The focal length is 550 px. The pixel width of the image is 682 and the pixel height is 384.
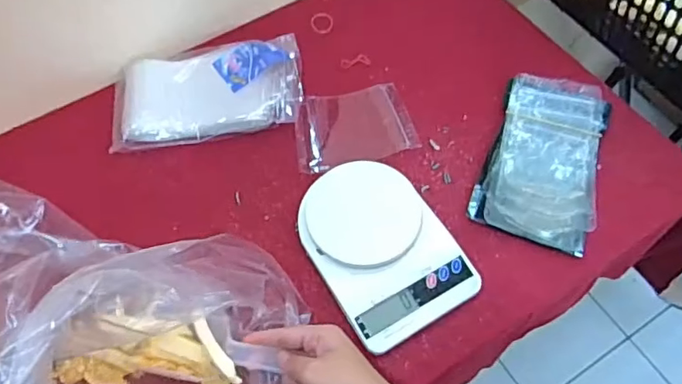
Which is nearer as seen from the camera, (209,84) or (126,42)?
(209,84)

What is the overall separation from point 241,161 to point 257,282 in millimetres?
174

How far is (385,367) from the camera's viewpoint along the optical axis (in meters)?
0.497

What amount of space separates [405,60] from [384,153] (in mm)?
151

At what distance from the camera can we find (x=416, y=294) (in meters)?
0.521

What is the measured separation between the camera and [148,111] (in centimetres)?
61.8

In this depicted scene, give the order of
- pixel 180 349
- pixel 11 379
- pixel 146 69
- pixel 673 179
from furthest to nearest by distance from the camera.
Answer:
pixel 146 69 > pixel 673 179 > pixel 180 349 > pixel 11 379

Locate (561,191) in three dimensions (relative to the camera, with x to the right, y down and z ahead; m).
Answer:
(0.229, 0.000, 0.570)

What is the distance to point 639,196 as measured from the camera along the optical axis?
580 millimetres

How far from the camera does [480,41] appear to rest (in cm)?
70.5

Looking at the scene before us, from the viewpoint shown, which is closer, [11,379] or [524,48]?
[11,379]

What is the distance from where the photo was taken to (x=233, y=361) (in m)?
0.460

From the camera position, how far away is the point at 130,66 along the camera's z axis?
655 mm

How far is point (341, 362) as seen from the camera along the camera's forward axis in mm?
418

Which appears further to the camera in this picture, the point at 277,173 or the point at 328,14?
the point at 328,14

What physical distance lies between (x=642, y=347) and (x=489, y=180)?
0.992m

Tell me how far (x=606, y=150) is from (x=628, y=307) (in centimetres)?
90.7

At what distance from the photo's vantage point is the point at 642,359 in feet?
4.286

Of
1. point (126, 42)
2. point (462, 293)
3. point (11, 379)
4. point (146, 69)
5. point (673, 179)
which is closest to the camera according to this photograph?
point (11, 379)

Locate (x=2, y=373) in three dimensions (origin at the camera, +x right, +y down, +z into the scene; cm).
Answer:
(-19.0, 10.2, 30.8)

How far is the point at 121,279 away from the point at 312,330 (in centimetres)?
15.3

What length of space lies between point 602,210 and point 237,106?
40.3 centimetres

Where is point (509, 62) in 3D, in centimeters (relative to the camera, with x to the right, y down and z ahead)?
(20.9, -16.1, 68.3)
